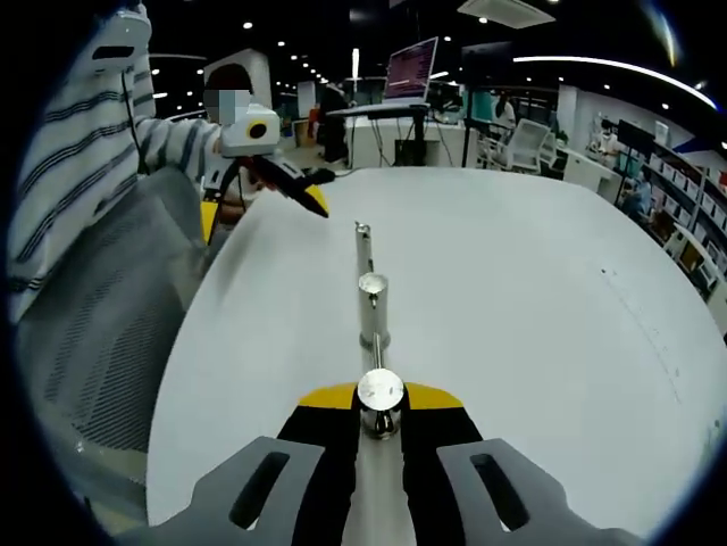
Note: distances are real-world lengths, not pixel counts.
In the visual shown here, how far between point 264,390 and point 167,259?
9.84 inches

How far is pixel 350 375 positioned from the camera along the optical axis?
17.1 cm

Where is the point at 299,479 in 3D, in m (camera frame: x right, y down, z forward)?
(-0.019, 0.050, 0.043)

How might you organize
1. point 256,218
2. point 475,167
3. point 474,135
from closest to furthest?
point 256,218, point 474,135, point 475,167

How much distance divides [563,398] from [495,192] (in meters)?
0.454

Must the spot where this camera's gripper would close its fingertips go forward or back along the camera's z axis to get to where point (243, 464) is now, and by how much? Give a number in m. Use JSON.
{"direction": "back", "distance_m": 0.082}

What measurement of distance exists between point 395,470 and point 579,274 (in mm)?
334

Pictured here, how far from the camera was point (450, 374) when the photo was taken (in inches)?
6.62

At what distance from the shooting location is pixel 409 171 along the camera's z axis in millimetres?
568

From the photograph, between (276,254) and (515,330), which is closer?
(515,330)

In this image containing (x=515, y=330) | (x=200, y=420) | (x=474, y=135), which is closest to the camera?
(x=200, y=420)

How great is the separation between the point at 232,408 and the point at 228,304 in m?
0.123

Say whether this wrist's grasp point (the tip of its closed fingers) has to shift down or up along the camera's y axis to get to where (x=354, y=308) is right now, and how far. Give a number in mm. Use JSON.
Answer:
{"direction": "up", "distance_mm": 34}

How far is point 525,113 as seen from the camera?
3.514 metres

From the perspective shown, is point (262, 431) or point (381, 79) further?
point (381, 79)

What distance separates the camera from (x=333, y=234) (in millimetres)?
327

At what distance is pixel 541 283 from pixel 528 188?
1.394ft

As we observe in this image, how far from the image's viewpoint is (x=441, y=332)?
200 millimetres

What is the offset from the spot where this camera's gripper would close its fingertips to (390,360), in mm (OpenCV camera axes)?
(8, 2, 55)

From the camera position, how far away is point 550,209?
417mm

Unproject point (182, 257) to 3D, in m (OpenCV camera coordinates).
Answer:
(-0.283, -0.031, 0.272)

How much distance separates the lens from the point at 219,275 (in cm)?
26.7

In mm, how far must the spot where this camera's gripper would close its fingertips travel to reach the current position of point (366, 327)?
57

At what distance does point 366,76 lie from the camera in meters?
4.014

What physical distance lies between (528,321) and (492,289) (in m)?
0.054

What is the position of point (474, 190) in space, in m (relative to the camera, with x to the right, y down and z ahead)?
(0.217, -0.192, 0.469)

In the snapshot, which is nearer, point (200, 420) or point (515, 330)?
point (200, 420)
